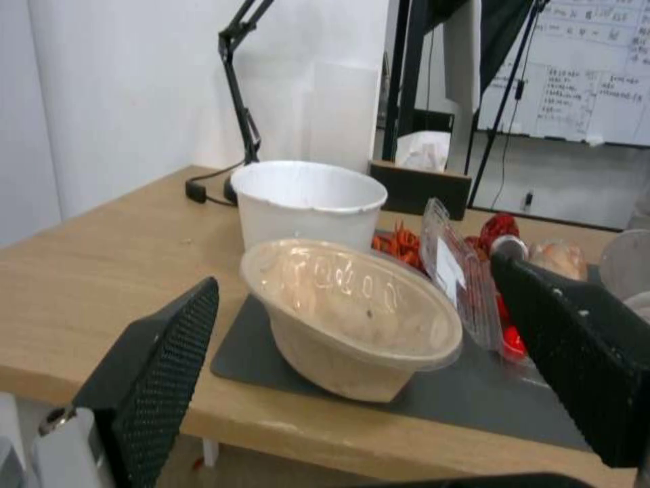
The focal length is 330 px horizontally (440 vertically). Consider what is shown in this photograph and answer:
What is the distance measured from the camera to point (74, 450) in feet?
0.199

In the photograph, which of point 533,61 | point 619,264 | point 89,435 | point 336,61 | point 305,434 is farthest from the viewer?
point 533,61

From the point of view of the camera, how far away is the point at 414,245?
1.649ft

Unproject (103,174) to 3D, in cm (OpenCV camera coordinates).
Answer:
(-61.3, -15.9, 90.1)

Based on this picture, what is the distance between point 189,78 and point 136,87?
0.145m

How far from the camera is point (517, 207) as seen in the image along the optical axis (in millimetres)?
2745

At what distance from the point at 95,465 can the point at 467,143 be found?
2751 millimetres

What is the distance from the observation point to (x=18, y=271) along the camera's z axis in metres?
0.382

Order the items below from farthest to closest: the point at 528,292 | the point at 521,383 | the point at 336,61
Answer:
the point at 336,61 > the point at 521,383 > the point at 528,292

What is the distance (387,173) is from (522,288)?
62.0cm

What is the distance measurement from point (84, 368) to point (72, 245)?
239 millimetres

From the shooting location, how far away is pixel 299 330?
0.236 metres

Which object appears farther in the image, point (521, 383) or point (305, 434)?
point (521, 383)

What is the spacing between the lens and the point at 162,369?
0.081 meters

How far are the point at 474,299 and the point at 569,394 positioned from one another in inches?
12.87

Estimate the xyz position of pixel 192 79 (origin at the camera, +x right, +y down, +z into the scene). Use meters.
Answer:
(-0.326, -0.316, 0.804)

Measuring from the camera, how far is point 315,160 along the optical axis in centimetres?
78.6

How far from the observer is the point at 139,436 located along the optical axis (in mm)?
72

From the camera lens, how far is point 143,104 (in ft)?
2.739

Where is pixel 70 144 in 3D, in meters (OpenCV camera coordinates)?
(-0.696, -0.219, 0.888)

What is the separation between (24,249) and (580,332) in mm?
569

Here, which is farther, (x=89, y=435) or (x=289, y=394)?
(x=289, y=394)

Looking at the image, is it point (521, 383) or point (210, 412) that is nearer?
point (210, 412)
